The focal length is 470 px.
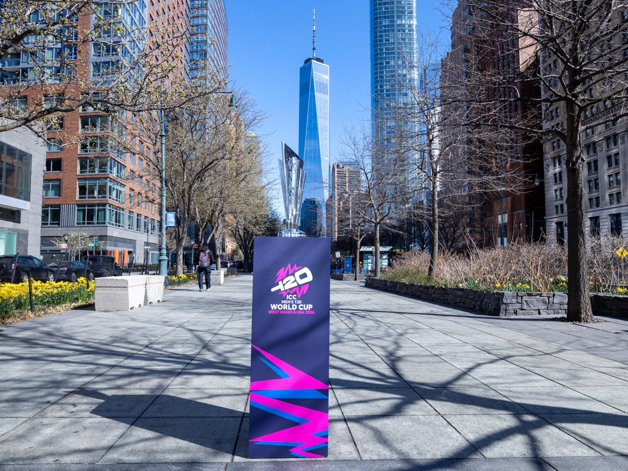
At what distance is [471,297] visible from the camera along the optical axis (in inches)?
572

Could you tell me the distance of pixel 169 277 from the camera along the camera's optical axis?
26.9 m

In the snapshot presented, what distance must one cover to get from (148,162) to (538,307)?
74.3 ft

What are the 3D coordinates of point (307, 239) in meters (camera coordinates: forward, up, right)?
(3.58, -0.03, -0.05)

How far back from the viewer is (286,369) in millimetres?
3526

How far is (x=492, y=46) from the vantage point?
536 inches

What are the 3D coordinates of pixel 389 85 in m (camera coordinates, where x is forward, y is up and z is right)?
(20.67, 6.56, 3.33)

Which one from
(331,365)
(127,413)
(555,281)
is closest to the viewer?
(127,413)

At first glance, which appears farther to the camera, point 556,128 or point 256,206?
point 256,206

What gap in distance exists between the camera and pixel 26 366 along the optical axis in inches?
251

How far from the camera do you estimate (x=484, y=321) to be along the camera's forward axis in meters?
11.7

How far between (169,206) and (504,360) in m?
35.5

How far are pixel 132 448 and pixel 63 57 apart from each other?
9873mm

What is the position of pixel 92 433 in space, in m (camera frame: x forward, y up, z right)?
(3.94, -1.64, -1.83)

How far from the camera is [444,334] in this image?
30.9 ft

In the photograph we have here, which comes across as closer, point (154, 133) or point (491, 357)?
point (491, 357)

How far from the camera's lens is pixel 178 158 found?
93.8ft

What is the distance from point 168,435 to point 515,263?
14.3 meters

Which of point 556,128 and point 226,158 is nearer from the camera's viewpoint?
point 556,128

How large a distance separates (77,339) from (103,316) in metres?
3.59

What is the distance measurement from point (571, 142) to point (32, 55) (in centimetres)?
1222

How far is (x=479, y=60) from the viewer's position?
14.2 meters

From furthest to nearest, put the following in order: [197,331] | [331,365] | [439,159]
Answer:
[439,159], [197,331], [331,365]
